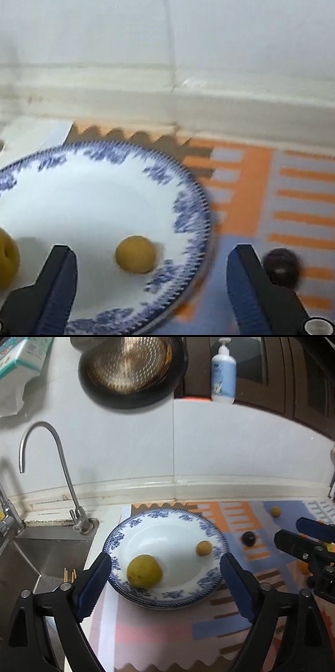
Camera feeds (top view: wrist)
<question>Quick one: is the small tan fruit at 136,254 under 0.05 m wide? Reply YES or NO.</question>
<answer>YES.</answer>
<question>At what distance from the camera does the small tan fruit at 136,254 appear? [metres] Tell me briefly.</question>
<answer>0.247 m or so.</answer>
<question>Which lies at a shorter distance from the camera: the dark plum at 283,266 or the blue-rimmed white plate at 189,214? Tell me briefly.</question>
<answer>The dark plum is closer to the camera.</answer>
